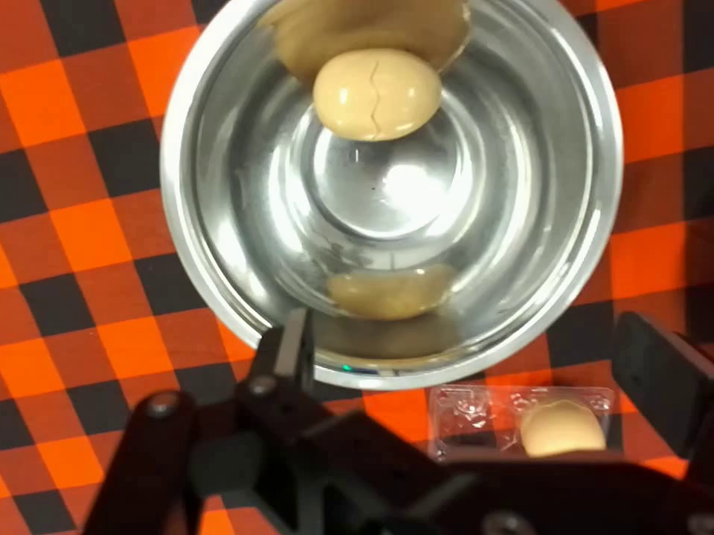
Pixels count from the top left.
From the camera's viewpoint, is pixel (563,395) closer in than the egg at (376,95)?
Nope.
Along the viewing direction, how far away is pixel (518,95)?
Roughly 10.0 in.
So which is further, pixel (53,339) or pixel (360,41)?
Pixel (53,339).
